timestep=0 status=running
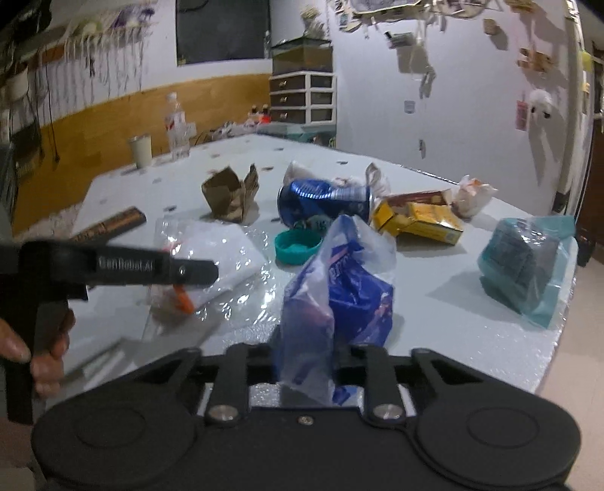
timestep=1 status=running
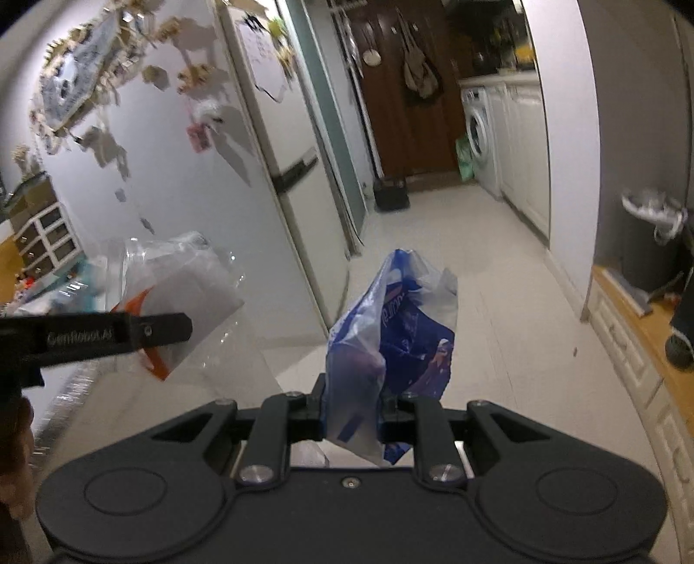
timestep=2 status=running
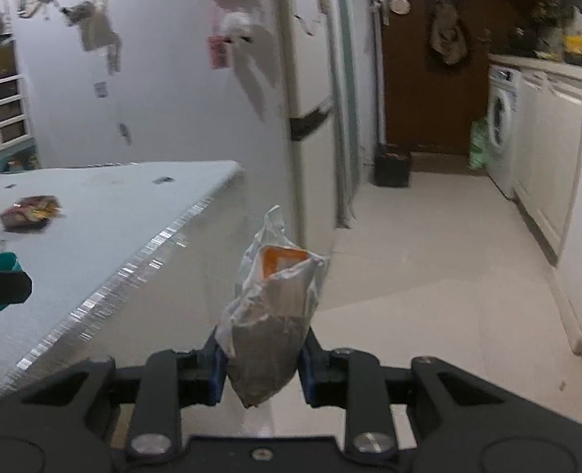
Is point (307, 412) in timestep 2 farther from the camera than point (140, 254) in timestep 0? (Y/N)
Y.
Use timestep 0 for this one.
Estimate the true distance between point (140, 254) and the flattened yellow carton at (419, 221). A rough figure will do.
26 cm.
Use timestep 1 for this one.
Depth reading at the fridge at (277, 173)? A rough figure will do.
99 cm.
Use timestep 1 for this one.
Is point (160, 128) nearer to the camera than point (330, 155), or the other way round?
Point (160, 128).
